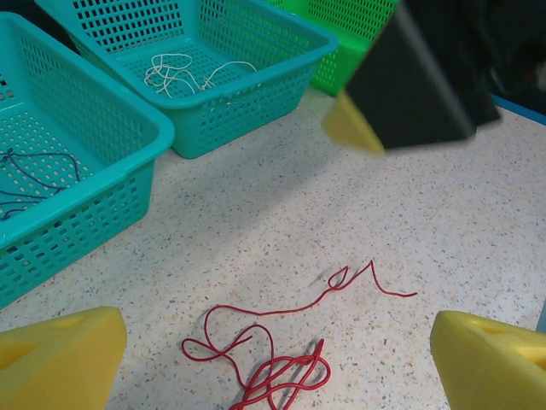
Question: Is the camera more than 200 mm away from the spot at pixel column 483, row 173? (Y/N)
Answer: Y

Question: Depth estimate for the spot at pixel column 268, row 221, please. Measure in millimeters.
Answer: 352 mm

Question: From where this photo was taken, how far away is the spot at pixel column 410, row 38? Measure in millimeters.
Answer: 120 mm

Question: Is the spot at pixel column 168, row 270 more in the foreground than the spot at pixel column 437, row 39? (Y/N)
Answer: N

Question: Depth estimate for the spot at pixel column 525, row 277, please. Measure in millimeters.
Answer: 328 mm

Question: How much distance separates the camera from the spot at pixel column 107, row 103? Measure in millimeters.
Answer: 321 mm

